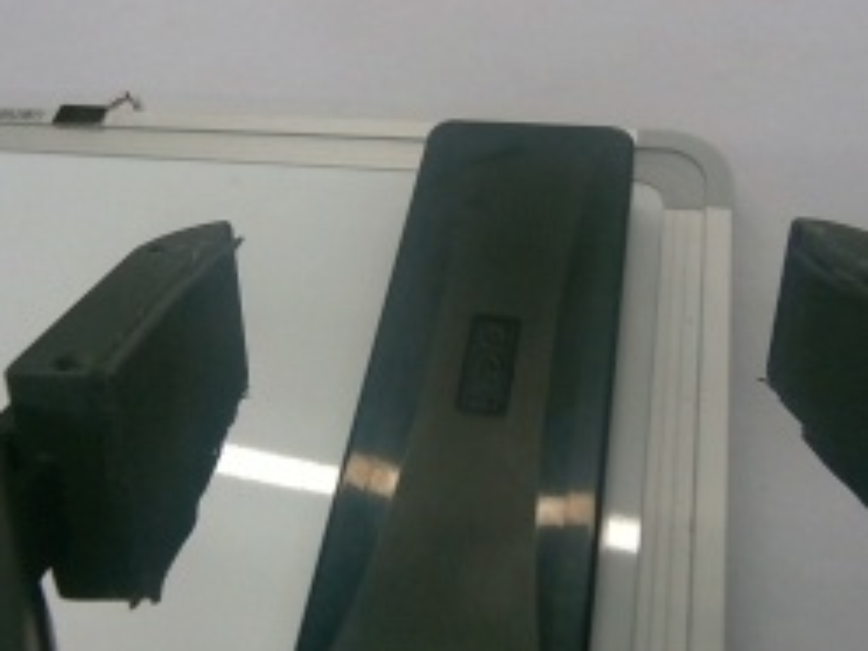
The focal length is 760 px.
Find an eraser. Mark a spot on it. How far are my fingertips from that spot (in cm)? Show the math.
Where the fingertips would meet: pixel (513, 320), depth ≈ 11.2 cm
Eraser: pixel (484, 397), depth ≈ 15.0 cm
Forward = object depth - fingertip depth = 15.0 - 11.2 = 3.8 cm
Right of the fingertips ≈ -0.3 cm
Down from the fingertips ≈ 1.7 cm
Total distance = √(forward² + right² + down²) = √(3.8² + (-0.3)² + 1.7²) = 4.2 cm
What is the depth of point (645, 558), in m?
0.158
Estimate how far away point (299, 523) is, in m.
0.174
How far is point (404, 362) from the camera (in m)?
0.157
